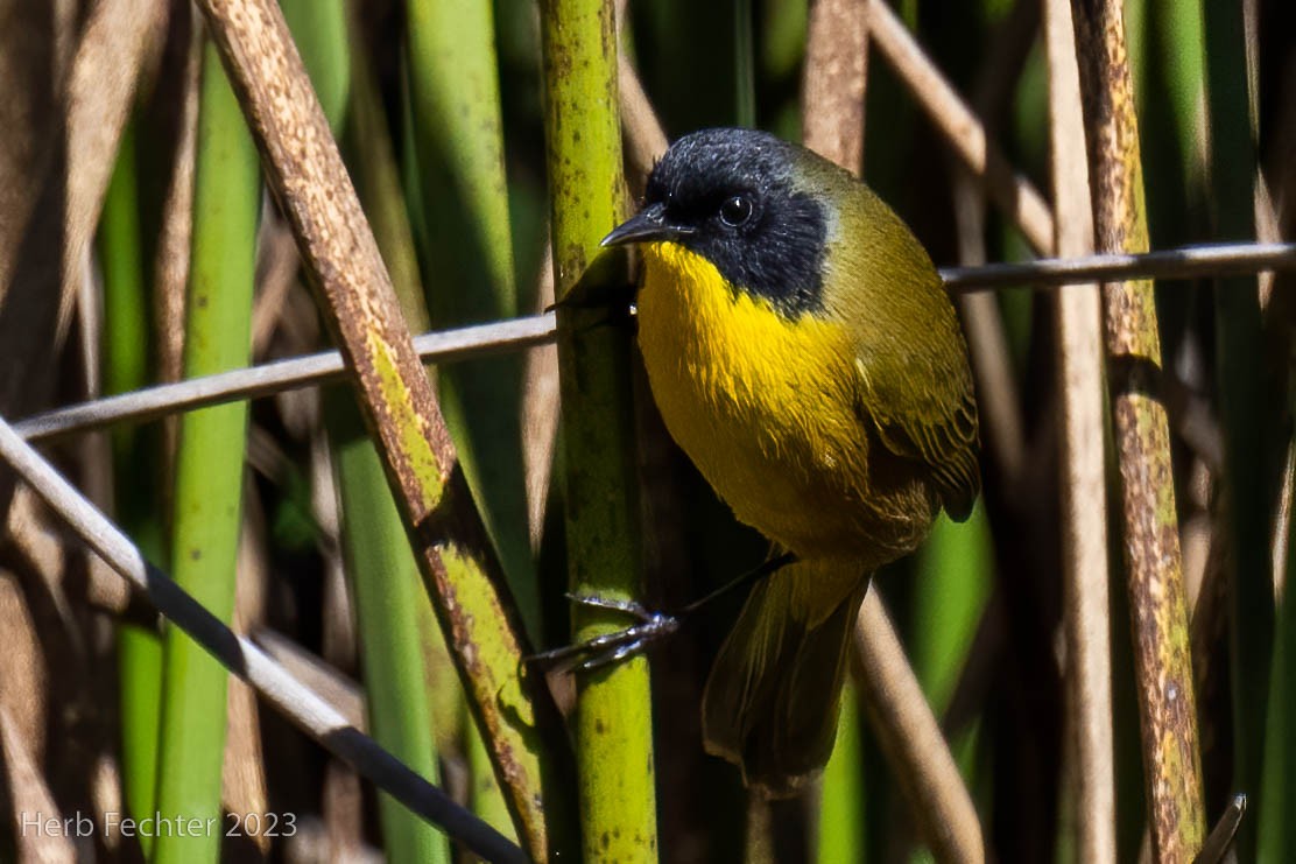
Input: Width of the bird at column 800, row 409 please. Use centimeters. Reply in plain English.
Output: Around 5.6 cm across.
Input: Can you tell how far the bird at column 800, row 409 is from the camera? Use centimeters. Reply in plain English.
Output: Somewhere near 40.8 cm.
